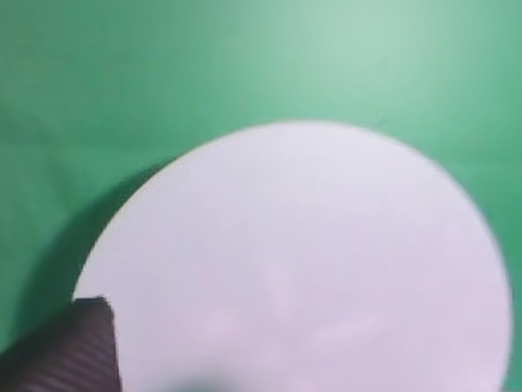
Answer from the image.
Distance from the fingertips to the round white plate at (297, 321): 3.1 in.
